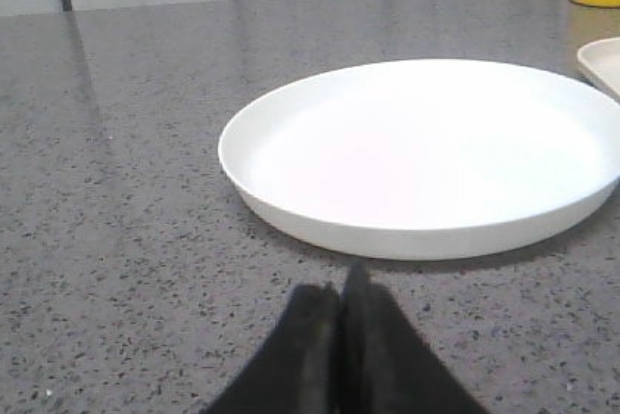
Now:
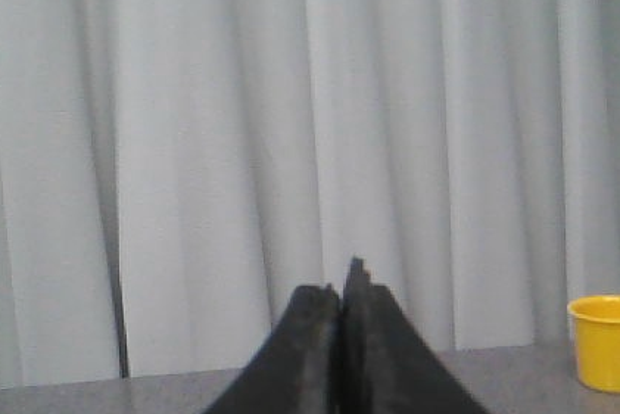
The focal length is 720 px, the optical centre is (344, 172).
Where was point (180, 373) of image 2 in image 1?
[129, 7]
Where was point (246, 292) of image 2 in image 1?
out of view
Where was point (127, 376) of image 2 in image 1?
[70, 9]
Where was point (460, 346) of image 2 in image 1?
out of view
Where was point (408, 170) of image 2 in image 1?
out of view
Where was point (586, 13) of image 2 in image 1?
out of view
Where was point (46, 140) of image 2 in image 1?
out of view
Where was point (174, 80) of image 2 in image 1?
out of view
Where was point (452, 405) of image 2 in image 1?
on the gripper
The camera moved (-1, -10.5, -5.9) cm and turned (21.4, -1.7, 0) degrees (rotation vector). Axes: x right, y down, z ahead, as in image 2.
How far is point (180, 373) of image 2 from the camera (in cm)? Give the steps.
Match in image 1: (129, 7)
Lens distortion: small
Without the rotation = (129, 7) rotated by (-21.4, 1.7, 0) degrees = (155, 280)
Disparity in y = 280 - 373 = -93 px
Pixels from centre = 280 - 172 = 108 px
Depth = (focal length * move down - pixels from centre * move ahead) / disparity = (720 * (-10.5) - 108 * (-5.9)) / (-93) = (-7560 - (-637.2)) / (-93) = -6922.8 / (-93) = 74.4 cm
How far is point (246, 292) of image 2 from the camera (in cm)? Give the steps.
Match in image 1: out of view, so can't triangulate
Estimated depth ≈ 75.3 cm
